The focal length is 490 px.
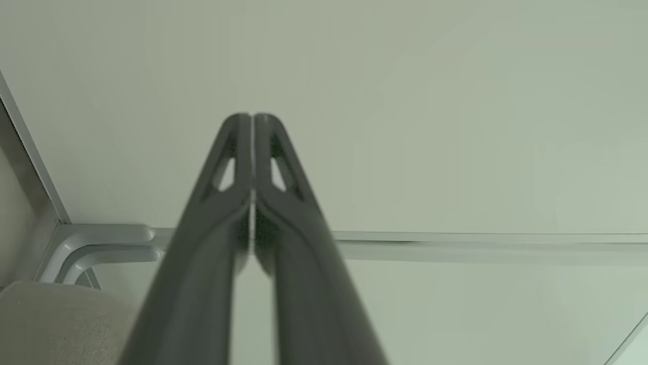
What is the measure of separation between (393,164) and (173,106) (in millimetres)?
337

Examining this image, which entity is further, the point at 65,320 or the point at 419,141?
the point at 419,141

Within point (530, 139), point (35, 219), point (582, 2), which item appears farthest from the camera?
point (35, 219)

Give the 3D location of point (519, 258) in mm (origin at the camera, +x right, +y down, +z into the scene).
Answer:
(325, 123, 912)

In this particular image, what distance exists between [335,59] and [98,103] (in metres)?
0.34

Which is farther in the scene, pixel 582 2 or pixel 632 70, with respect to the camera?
pixel 632 70

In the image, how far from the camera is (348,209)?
0.83m

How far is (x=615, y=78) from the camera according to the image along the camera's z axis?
2.134 feet

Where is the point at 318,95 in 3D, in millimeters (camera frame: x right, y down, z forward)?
(-7, -118, 661)

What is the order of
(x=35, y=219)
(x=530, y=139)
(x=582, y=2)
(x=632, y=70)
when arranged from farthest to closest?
(x=35, y=219) → (x=530, y=139) → (x=632, y=70) → (x=582, y=2)

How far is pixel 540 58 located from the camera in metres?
0.62

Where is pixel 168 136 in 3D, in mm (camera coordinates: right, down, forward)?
(-232, -67, 704)

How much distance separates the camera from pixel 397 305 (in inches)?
40.36

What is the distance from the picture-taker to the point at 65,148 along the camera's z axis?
0.71 metres

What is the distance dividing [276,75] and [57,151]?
381 millimetres

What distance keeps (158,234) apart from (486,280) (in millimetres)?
594

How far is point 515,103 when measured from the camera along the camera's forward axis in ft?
2.22

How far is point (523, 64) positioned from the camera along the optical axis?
63.1 cm

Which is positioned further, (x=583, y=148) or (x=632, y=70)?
(x=583, y=148)

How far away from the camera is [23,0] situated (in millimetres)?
531

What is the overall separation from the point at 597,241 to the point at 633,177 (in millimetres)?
147

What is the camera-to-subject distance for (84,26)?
1.846ft

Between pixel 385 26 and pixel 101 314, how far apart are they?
0.53 meters
